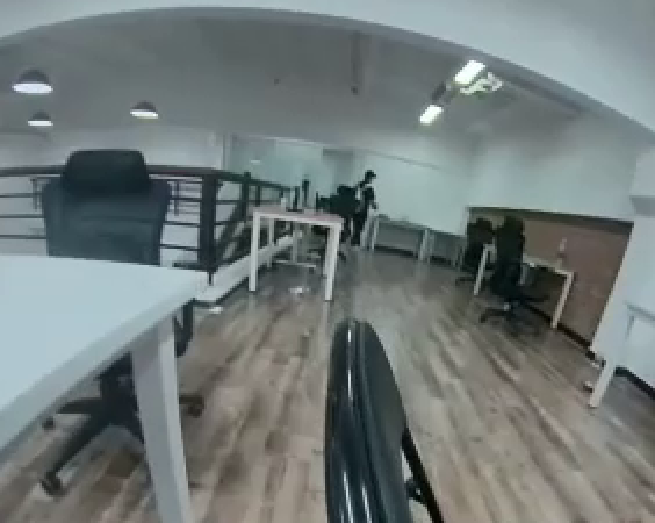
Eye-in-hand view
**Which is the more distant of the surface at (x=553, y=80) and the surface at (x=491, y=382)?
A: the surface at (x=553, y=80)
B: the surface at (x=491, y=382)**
A

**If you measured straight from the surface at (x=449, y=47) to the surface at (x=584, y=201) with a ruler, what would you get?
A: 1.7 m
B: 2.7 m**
B

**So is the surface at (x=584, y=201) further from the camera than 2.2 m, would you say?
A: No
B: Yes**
B

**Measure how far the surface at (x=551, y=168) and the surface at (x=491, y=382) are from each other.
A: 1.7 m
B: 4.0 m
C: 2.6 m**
B

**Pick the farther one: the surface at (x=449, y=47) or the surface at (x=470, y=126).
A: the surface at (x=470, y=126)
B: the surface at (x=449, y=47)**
A

